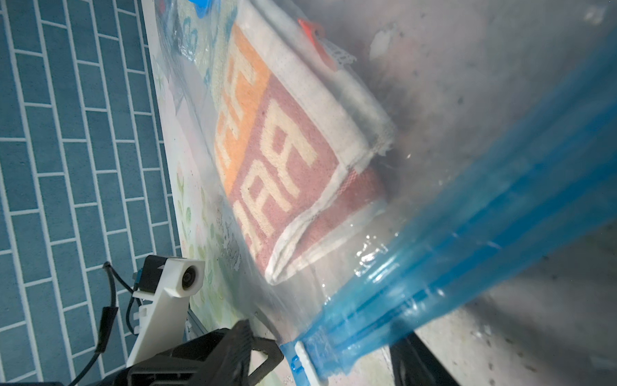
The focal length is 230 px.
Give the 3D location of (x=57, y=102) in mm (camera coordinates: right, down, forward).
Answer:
(-493, -166, 470)

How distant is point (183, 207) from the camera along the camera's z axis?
0.480 meters

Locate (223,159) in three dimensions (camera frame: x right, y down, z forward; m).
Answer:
(-0.070, -0.025, 0.193)

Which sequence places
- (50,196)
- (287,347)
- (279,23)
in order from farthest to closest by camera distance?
(50,196), (287,347), (279,23)

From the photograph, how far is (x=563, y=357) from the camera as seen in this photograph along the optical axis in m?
0.073

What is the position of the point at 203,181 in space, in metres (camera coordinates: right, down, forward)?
(-0.157, -0.015, 0.353)

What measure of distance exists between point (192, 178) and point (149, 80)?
343 millimetres

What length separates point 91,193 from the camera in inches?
19.35

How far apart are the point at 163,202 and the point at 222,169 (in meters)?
0.477

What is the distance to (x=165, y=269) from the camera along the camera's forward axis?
199 millimetres

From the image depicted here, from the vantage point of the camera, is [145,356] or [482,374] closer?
[482,374]

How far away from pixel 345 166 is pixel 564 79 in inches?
2.85

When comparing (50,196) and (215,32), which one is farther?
(50,196)

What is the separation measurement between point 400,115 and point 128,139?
633 millimetres

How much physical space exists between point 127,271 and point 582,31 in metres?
0.699

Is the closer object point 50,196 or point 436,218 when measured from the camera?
point 436,218

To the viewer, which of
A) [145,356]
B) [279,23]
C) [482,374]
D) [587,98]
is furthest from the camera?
[145,356]

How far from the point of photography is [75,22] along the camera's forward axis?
495 millimetres

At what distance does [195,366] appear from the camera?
0.163 m

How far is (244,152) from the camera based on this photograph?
158mm

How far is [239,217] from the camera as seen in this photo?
19.4 cm

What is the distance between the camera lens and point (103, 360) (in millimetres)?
479

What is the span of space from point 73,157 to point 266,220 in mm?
556
